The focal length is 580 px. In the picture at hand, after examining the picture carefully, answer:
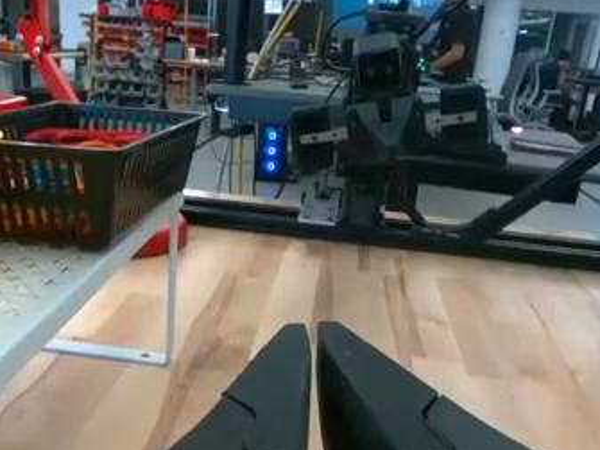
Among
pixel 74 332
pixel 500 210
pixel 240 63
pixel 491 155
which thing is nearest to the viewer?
pixel 74 332

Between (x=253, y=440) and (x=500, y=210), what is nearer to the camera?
(x=253, y=440)

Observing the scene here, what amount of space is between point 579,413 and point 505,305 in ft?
0.625

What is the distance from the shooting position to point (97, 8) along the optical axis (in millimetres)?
3468

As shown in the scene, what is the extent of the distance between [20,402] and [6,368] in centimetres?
21.9

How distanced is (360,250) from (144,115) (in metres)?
0.415

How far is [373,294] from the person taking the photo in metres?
0.614

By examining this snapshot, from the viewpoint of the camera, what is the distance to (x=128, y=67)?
139.32 inches

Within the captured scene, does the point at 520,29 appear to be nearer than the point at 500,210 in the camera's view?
No

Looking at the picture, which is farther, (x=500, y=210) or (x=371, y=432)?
(x=500, y=210)

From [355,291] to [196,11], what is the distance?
3434 millimetres

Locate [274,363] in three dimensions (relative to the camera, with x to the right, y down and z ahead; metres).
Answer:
(-0.004, 0.020, 0.085)

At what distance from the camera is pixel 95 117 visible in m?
0.398

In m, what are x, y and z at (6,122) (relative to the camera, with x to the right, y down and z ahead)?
(-0.180, -0.062, 0.344)

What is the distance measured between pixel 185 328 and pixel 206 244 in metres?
0.223

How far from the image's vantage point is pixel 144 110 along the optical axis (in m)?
0.393

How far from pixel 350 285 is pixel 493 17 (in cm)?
347.0

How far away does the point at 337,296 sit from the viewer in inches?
23.63

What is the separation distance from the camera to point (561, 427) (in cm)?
41.9

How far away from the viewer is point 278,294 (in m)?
0.591

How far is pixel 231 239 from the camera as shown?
2.447ft

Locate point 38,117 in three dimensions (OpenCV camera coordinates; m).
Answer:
(-0.173, -0.071, 0.374)

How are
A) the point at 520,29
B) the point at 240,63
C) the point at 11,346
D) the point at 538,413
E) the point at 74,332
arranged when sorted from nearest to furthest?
1. the point at 11,346
2. the point at 538,413
3. the point at 74,332
4. the point at 240,63
5. the point at 520,29
